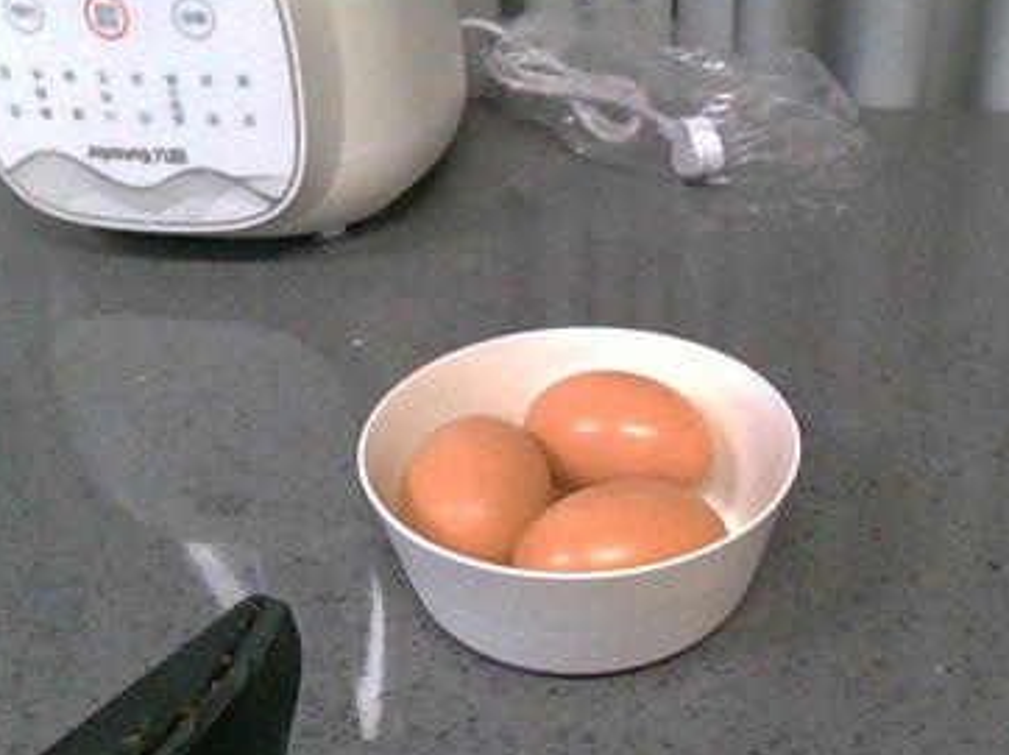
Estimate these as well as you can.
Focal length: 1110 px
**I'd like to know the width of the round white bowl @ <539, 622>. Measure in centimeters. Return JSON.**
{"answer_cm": 11.0}

